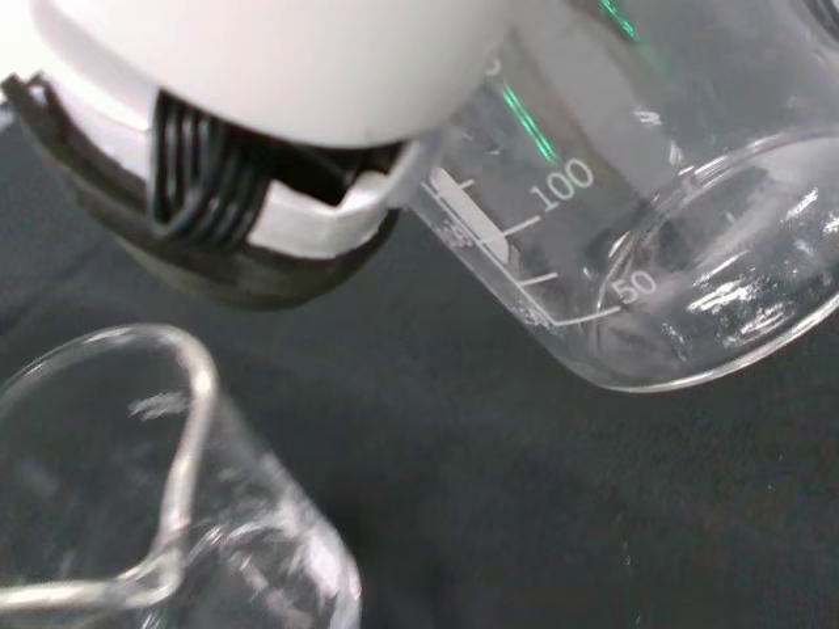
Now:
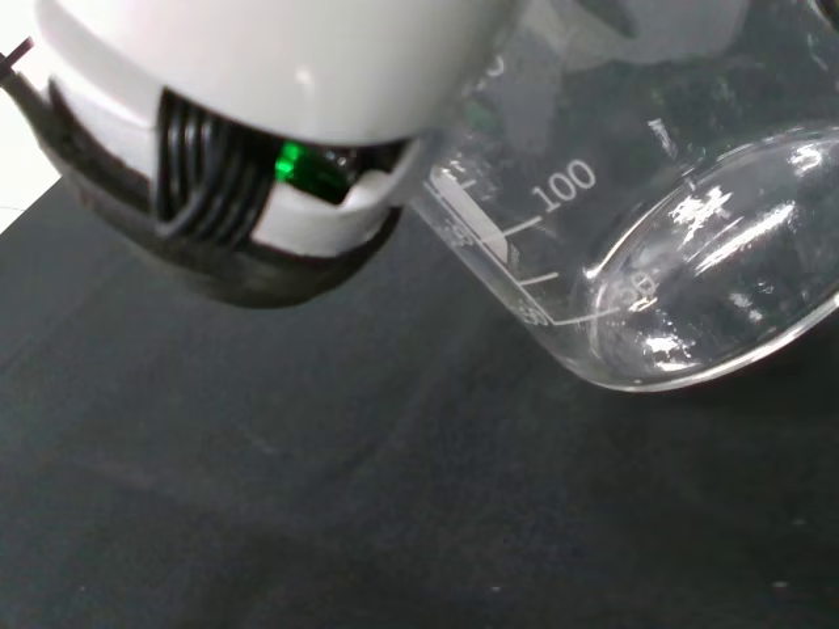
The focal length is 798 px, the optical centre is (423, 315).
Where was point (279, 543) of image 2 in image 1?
[445, 428]
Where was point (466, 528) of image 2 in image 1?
[587, 435]
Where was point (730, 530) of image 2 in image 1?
[756, 453]
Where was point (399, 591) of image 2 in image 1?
[546, 466]
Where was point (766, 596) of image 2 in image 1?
[775, 489]
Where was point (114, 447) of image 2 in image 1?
[265, 339]
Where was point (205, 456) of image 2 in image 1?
[359, 359]
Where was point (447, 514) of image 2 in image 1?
[573, 424]
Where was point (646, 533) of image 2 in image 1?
[707, 450]
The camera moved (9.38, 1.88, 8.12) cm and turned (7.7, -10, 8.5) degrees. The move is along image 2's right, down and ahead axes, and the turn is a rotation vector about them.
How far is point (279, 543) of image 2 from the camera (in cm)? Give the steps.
Match in image 1: (445, 428)
Lens distortion: small
Without the rotation = (445, 428) rotated by (-7.7, 10, -8.5) degrees = (615, 528)
Parallax in x = 615 - 279 = 336 px
Pixels from centre = 615 - 423 = 192 px
Depth = (focal length × move right - pixels from centre × move ahead) / parallax = (798 × 9.38 - 192 × 8.12) / 336 = (7485.24 - 1559.04) / 336 = 5926.2 / 336 = 17.6 cm
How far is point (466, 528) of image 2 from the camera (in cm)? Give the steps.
Match in image 1: (587, 435)
Lens distortion: small
Without the rotation = (587, 435) rotated by (-7.7, 10, -8.5) degrees = (772, 519)
Parallax in x = 772 - 466 = 306 px
Pixels from centre = 772 - 423 = 349 px
Depth = (focal length × move right - pixels from centre × move ahead) / parallax = (798 × 9.38 - 349 × 8.12) / 306 = (7485.24 - 2833.88) / 306 = 4651.36 / 306 = 15.2 cm
